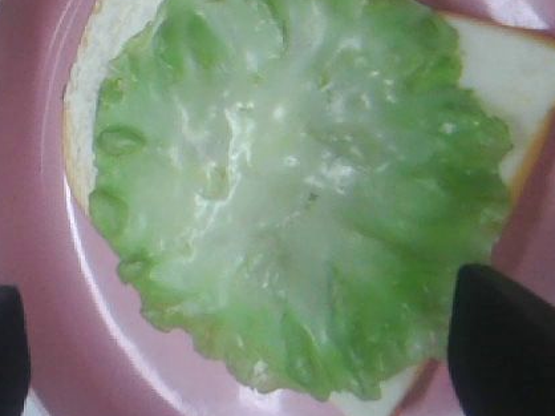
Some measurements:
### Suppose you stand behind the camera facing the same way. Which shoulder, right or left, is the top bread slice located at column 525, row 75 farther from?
left

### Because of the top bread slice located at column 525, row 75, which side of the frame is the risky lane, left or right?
right

